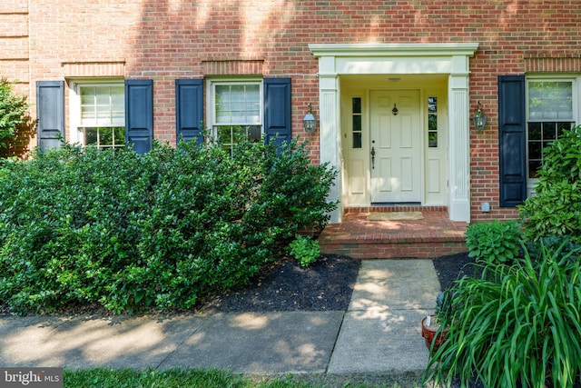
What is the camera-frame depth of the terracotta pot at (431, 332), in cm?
310.8
